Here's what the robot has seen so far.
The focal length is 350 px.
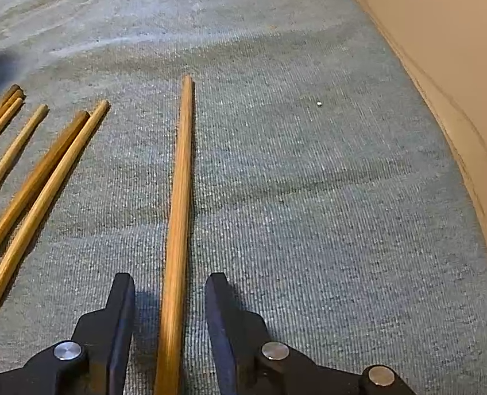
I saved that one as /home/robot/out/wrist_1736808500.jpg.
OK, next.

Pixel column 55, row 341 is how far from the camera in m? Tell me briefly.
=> 0.120 m.
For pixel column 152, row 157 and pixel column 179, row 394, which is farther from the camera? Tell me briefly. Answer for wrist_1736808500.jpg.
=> That's pixel column 152, row 157.
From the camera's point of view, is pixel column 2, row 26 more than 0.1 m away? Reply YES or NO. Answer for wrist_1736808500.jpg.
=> YES
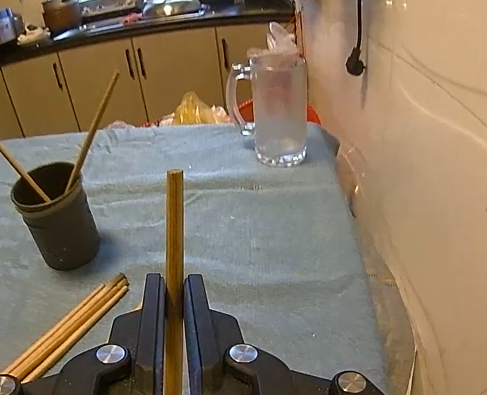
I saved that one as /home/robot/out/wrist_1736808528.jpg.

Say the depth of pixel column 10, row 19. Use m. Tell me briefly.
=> Depth: 1.336 m.
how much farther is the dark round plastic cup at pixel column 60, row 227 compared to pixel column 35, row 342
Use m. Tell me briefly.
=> It's 0.044 m deeper.
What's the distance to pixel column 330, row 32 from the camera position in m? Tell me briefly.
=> Maybe 0.844 m.
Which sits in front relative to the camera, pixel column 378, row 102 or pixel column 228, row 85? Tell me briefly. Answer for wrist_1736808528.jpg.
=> I'd say pixel column 228, row 85.
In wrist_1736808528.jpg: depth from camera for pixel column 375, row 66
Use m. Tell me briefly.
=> Its depth is about 0.581 m.
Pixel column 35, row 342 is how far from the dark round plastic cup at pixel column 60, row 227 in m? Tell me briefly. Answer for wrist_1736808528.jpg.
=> Roughly 0.123 m.
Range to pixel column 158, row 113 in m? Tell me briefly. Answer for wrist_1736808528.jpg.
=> The depth is 1.566 m.
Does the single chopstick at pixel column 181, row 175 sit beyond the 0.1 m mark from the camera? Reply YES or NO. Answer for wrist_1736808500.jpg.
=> YES
